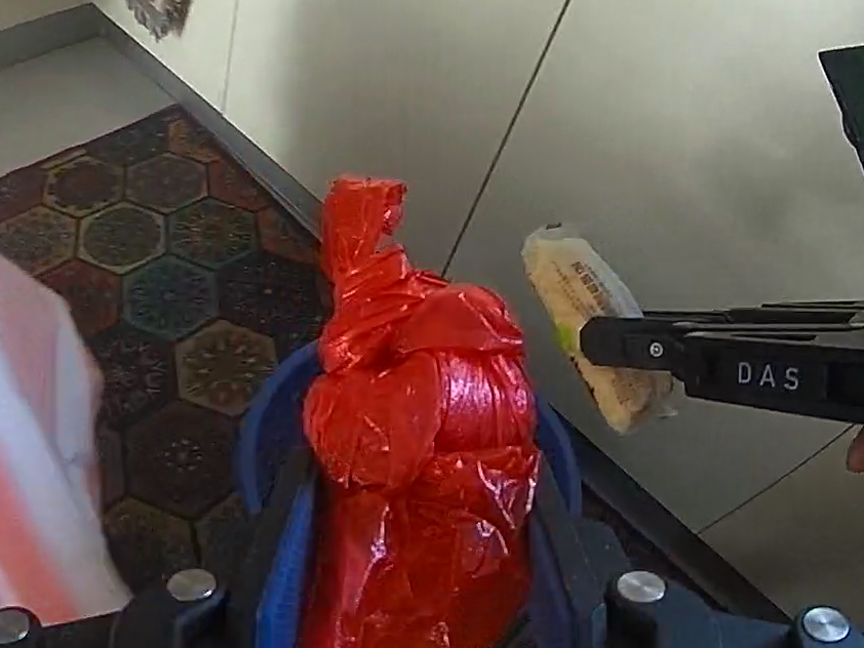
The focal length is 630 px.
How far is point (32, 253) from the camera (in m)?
0.718
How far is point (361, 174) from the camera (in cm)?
71.3
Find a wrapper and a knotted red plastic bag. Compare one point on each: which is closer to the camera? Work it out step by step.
Wrapper: at (580, 308), depth ≈ 20.8 cm
Knotted red plastic bag: at (426, 472), depth ≈ 10.7 cm
Comparison: 10.7 < 20.8
Closer to the camera: knotted red plastic bag
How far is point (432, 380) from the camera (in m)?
0.113
